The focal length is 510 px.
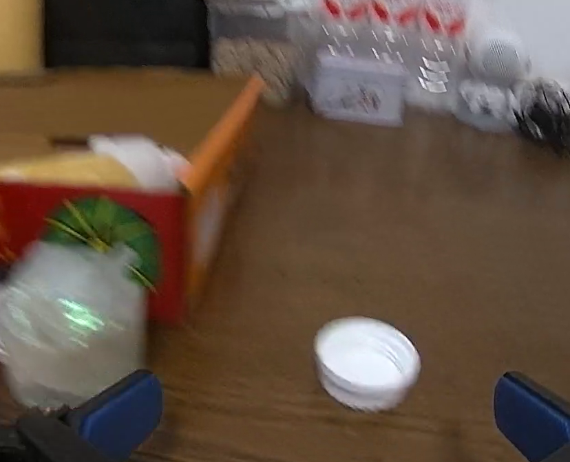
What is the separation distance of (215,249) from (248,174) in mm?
125

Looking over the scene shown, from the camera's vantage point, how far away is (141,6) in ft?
1.844

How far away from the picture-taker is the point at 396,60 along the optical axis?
608 millimetres

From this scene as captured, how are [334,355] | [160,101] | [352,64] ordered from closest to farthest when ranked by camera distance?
[334,355]
[160,101]
[352,64]

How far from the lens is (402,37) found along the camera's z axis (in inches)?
23.39

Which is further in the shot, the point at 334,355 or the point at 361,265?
the point at 361,265

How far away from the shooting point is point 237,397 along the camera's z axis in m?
0.197

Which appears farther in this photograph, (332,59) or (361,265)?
(332,59)

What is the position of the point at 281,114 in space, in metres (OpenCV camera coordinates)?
(-0.005, -0.131, 0.565)

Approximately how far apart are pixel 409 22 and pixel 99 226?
0.513 metres

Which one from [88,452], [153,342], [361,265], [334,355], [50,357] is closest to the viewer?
[88,452]

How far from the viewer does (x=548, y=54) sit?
2.015ft

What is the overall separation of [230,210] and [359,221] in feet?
0.286

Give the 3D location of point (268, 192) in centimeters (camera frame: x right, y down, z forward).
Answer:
(-1.2, -2.8, 37.2)

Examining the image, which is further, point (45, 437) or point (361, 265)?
point (361, 265)

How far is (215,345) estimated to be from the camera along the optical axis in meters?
0.225

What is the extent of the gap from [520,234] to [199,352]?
0.825 ft

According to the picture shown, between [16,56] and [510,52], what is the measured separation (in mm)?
590

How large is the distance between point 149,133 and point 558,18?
1.824ft

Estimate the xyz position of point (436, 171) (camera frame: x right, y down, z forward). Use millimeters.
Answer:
(137, -55, 448)

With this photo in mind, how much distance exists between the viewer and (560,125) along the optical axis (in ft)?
1.861

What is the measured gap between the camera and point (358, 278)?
0.926 ft

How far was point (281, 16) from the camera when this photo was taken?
0.526 metres
